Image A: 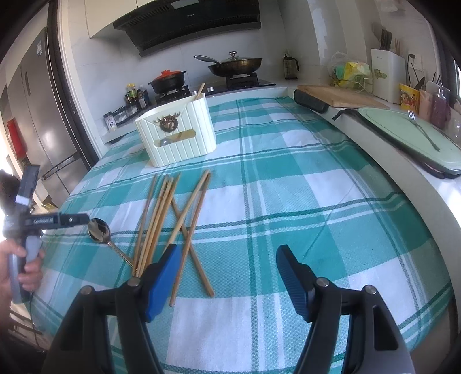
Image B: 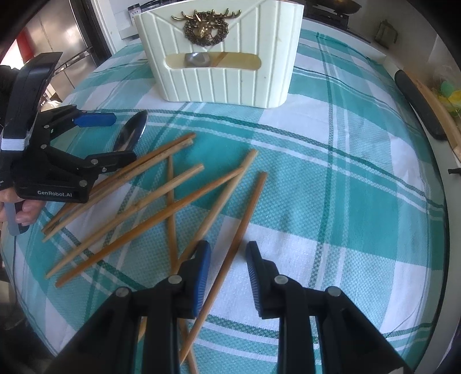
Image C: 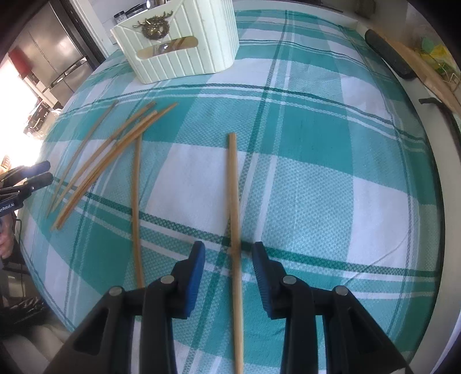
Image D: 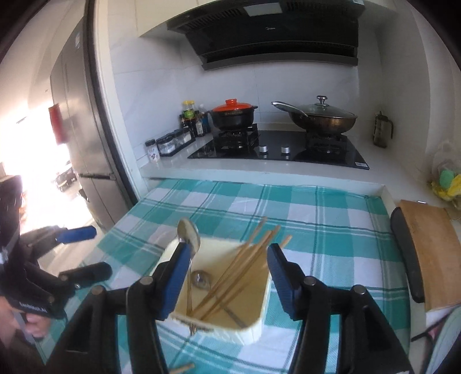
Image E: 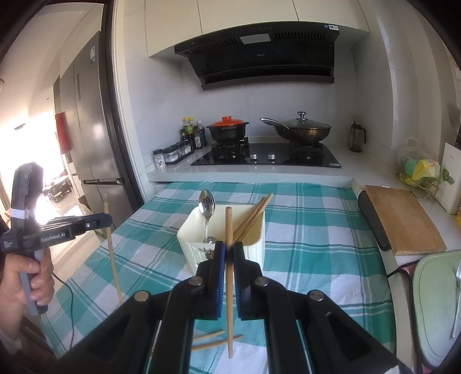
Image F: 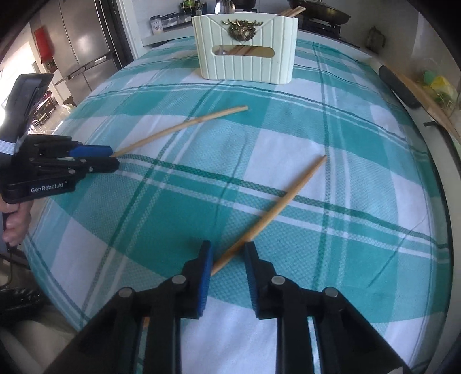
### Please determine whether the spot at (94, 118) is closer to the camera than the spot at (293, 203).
No.

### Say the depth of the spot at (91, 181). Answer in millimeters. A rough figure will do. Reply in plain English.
Somewhere near 169 mm.

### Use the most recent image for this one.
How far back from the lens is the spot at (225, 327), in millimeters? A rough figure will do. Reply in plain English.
The depth is 99 mm.

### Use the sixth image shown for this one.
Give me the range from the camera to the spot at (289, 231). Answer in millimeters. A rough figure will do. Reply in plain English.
The camera is 131 mm from the spot at (289, 231).

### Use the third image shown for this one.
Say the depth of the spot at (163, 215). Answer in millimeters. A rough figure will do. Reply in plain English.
Somewhere near 144 mm.

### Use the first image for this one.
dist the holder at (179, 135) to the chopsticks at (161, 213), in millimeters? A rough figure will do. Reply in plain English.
That's roughly 182 mm.

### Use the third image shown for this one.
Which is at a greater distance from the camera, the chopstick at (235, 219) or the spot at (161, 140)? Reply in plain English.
Probably the spot at (161, 140).

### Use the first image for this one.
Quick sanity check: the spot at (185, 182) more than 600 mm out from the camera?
No.

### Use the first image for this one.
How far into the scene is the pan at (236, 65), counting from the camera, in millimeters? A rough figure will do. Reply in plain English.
About 733 mm.

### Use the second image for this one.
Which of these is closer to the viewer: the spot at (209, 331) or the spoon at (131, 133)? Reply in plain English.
The spot at (209, 331), by the look of it.

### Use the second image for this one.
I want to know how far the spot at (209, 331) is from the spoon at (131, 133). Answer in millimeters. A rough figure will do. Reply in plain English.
approx 184 mm

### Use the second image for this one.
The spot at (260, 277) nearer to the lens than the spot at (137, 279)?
Yes.

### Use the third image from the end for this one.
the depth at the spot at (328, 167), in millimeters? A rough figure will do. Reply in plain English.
About 529 mm.

